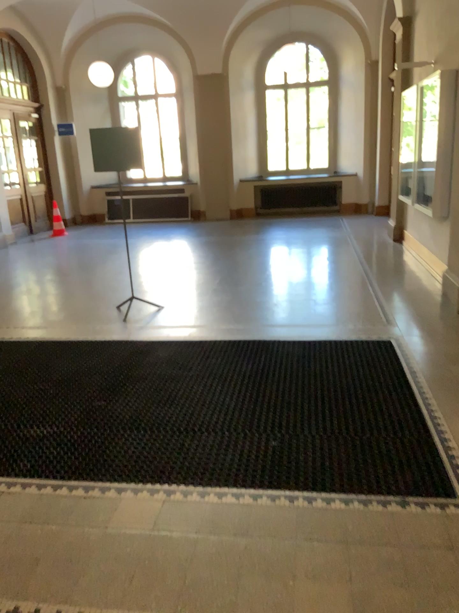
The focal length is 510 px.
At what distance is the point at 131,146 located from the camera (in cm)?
489

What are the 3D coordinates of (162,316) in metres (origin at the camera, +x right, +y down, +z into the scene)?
(-0.64, 0.16, 4.97)

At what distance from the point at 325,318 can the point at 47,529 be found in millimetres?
3083

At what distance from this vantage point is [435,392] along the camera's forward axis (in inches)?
125

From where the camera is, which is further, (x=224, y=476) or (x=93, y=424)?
(x=93, y=424)

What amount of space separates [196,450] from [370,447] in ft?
2.97

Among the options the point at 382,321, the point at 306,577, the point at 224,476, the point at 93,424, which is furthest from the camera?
the point at 382,321

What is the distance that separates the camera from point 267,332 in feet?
14.4

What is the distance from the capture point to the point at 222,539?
2.08 metres

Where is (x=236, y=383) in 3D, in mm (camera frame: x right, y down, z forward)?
(56, 566, 3484)

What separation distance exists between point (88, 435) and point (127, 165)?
2.91 meters

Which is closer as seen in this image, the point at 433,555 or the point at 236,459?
the point at 433,555

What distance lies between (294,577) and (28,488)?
4.41 feet

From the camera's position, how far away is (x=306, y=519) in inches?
85.1

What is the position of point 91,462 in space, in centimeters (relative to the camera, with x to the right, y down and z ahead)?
(-71, 84, 264)

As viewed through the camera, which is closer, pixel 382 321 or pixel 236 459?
pixel 236 459

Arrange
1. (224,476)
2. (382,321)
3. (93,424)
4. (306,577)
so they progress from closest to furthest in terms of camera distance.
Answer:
1. (306,577)
2. (224,476)
3. (93,424)
4. (382,321)

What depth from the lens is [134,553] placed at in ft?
6.63

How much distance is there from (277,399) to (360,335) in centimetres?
136

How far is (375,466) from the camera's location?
2484 mm

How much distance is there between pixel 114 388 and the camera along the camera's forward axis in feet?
11.5

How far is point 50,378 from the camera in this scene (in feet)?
12.3

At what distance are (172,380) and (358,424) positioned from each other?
1337 millimetres
